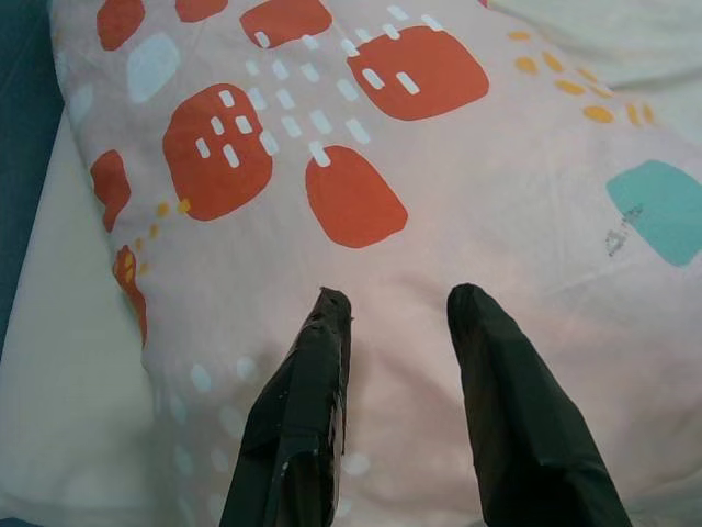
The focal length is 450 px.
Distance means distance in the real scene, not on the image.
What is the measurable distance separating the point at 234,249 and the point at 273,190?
1.27 inches

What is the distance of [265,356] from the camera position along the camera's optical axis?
0.603 ft

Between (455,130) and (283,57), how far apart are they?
0.334ft

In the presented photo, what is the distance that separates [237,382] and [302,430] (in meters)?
0.131

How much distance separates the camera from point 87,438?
29.5 cm

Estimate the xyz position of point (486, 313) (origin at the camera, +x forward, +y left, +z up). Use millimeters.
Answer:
(90, -27, -11)

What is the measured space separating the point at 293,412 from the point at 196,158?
0.190 metres

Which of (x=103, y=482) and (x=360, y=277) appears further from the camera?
(x=103, y=482)

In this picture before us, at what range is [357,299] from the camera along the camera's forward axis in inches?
7.04

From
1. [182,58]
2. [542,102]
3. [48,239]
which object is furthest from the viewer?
[48,239]

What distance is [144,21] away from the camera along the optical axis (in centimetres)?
28.3

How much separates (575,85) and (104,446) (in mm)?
351

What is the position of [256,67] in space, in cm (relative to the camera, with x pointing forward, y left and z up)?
(23.7, 5.2, 10.2)

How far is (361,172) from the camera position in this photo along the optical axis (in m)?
0.197

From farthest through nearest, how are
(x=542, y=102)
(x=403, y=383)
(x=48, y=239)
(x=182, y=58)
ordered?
(x=48, y=239), (x=182, y=58), (x=542, y=102), (x=403, y=383)

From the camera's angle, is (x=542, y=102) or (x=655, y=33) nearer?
(x=542, y=102)

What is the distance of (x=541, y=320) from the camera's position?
0.175 metres

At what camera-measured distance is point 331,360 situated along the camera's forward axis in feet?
0.257

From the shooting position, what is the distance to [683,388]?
0.570 ft

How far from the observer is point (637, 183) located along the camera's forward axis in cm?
19.1

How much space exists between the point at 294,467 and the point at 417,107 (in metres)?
0.180

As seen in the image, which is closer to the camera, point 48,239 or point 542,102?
point 542,102

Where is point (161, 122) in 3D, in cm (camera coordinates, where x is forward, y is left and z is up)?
(24.8, 10.7, 7.7)
